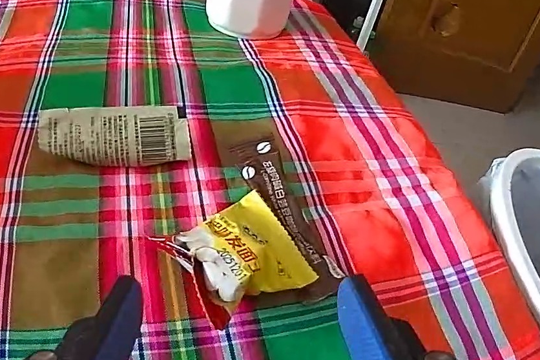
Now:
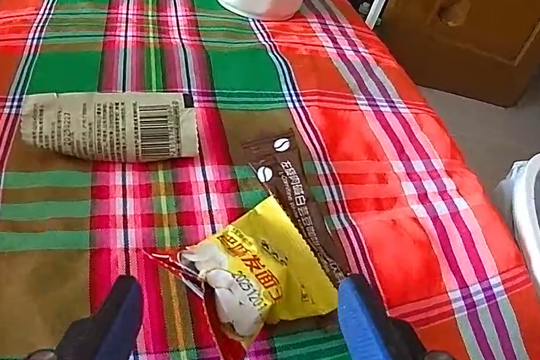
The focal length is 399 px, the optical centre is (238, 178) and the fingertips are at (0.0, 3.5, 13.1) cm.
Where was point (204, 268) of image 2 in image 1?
[194, 246]
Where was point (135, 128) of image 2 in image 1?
[136, 137]
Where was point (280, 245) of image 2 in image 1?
[260, 230]
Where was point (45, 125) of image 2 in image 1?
[59, 135]
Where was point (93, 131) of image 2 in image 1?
[100, 140]
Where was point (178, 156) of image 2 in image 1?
[174, 160]
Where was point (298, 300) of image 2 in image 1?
[275, 274]
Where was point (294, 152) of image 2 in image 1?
[274, 153]
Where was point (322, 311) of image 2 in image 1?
[298, 285]
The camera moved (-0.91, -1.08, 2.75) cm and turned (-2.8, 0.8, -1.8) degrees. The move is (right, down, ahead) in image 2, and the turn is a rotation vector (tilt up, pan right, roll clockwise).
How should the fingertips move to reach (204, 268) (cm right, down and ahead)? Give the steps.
In image 1: (194, 246)
Lens distortion: small
Corrected for the turn = (194, 246) rotated by (2.8, -0.8, 1.8) degrees = (187, 225)
Disparity in y = 225 − 268 = -43 px
Pixels from centre = 225 − 178 = 47 px
Depth = (focal length × move down − pixels from centre × move ahead) ÷ disparity = (399 × (-1.08) − 47 × 2.75) ÷ (-43) = (-430.92 − 129.25) ÷ (-43) = -560.17 ÷ (-43) = 13.0 cm
Right of the camera = (x − centre x) × depth ÷ focal length = (204 − 238) × 13.0 ÷ 399 = -1.1 cm
Down from the camera = (y − centre y) × depth ÷ focal length = (268 − 178) × 13.0 ÷ 399 = 2.9 cm
Offset = (right, down, depth) − fingertips = (-1.1, 2.9, 13.0) − (0.0, 3.5, 13.1) = (-1.1, -0.6, -0.1) cm
If I closed now, would that point be between the fingertips? yes
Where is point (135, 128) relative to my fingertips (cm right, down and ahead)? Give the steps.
In image 1: (136, 137)
Lens distortion: small
Corrected for the turn = (136, 137) rotated by (2.8, -0.8, 1.8) degrees = (131, 114)
Disparity in y = 114 − 128 = -14 px
Pixels from centre = 114 − 178 = -64 px
Depth = (focal length × move down − pixels from centre × move ahead) ÷ disparity = (399 × (-1.08) − (-64) × 2.75) ÷ (-14) = (-430.92 − (-176)) ÷ (-14) = -254.92 ÷ (-14) = 18.2 cm
Right of the camera = (x − centre x) × depth ÷ focal length = (135 − 238) × 18.2 ÷ 399 = -4.7 cm
Down from the camera = (y − centre y) × depth ÷ focal length = (128 − 178) × 18.2 ÷ 399 = -2.3 cm
Offset = (right, down, depth) − fingertips = (-4.7, -2.3, 18.2) − (0.0, 3.5, 13.1) = (-4.7, -5.8, 5.1) cm
If I closed now, would that point be between the fingertips? no
